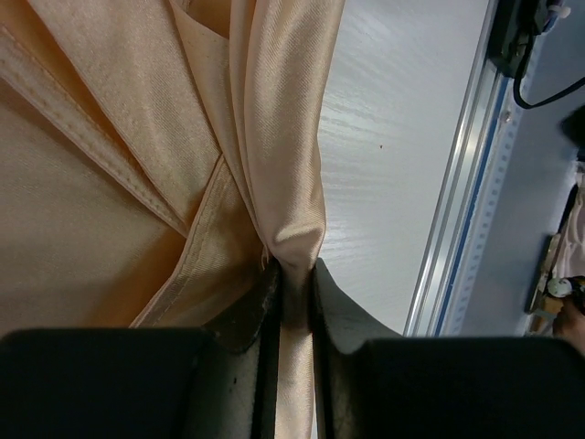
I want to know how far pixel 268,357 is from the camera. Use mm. 81 millimeters
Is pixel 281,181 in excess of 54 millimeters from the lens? Yes
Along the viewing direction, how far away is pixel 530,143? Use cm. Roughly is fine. 39 centimeters
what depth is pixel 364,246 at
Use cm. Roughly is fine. 21 centimeters
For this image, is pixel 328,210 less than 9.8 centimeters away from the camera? No
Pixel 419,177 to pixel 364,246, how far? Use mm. 65 millimeters
